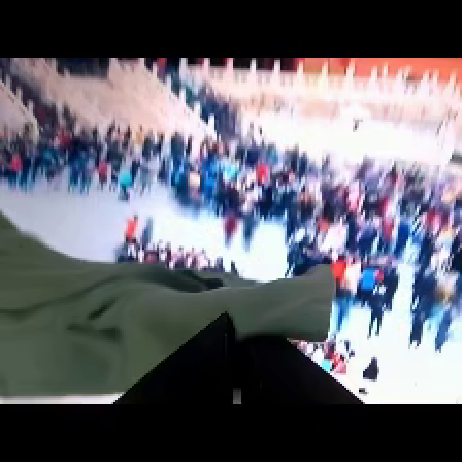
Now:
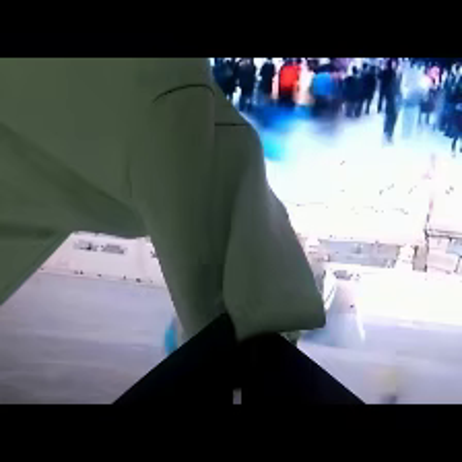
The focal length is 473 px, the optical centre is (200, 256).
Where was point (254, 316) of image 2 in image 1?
moved
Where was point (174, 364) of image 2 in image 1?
on the gripper
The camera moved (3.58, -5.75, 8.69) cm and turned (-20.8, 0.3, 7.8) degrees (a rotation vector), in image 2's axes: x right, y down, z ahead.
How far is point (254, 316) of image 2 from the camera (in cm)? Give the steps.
Same point in image 1: it moved, so can't triangulate
Estimated depth ≈ 13.4 cm
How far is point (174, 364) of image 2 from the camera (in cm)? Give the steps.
Same point in image 1: it moves with the camera, so can't triangulate
Estimated depth ≈ 11.9 cm
